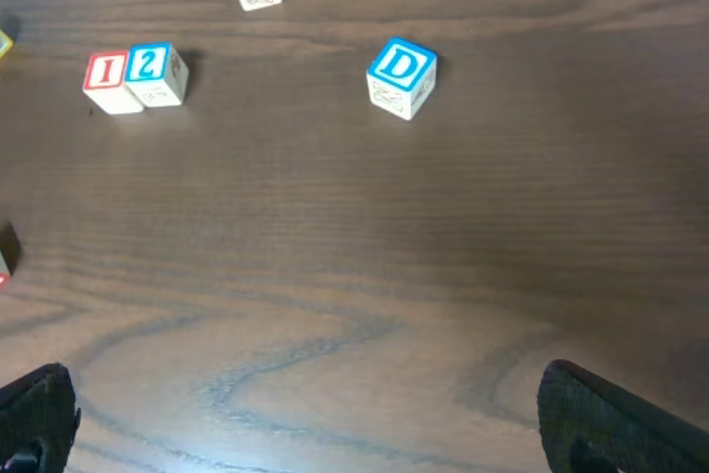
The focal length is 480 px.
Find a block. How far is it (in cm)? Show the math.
Position in the image: (401, 73)
Endpoints: (387, 108), (416, 45)
Size in the image = sqrt((416 - 387)^2 + (108 - 45)^2) = 69 px
Real size: about 3.9 cm
Depth = focal length * real size / size in the image = 480 * 3.9 / 69 = 27.1 cm
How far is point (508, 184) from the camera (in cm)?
26.8
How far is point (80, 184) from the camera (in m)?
0.33
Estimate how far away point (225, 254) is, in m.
0.29
